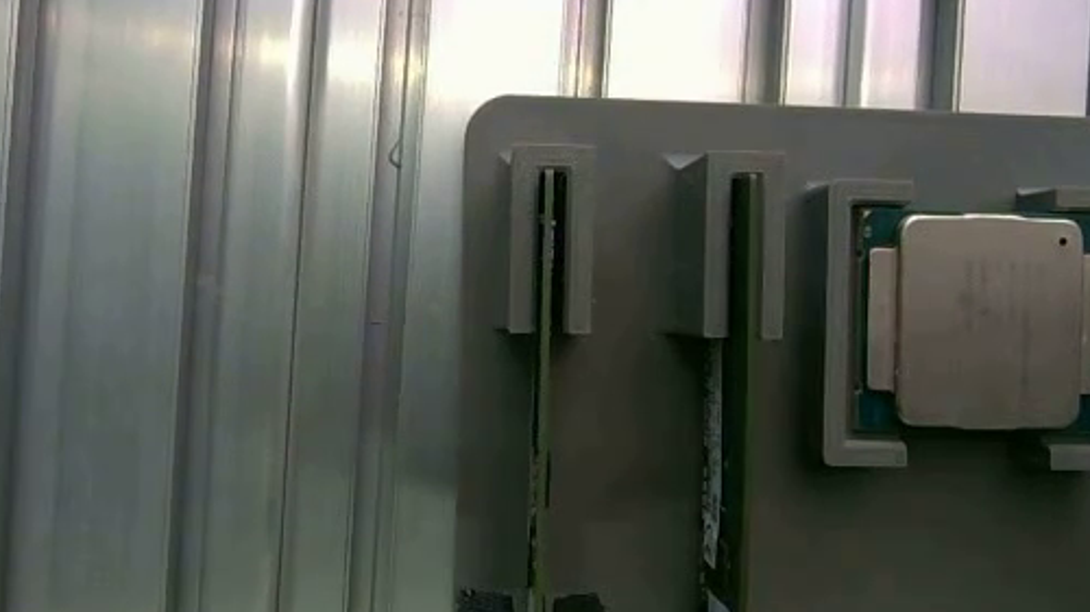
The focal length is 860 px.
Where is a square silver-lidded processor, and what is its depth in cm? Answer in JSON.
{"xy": [988, 334], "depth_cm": 17.0}
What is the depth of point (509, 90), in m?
0.187
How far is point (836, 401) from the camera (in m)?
0.173
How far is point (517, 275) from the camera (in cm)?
16.1
